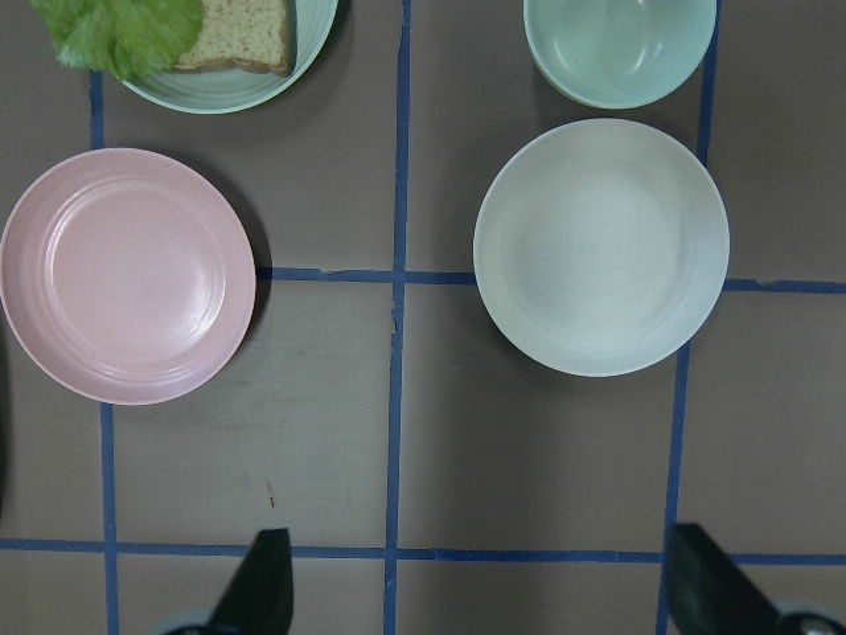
**Is the cream plate at pixel column 603, row 248 to the gripper's left or to its right?**
Right

**How far forward of the tool tip is the cream plate at pixel column 603, row 248, along the tool axis?**
35.1 centimeters

**What's the planar correction from the current tool axis to the pink plate at pixel column 127, row 275?**
25.9 centimeters to the left; 5.5 centimeters up

**remaining end effector advance to the pink plate at pixel column 127, row 275?**
34.6 centimeters

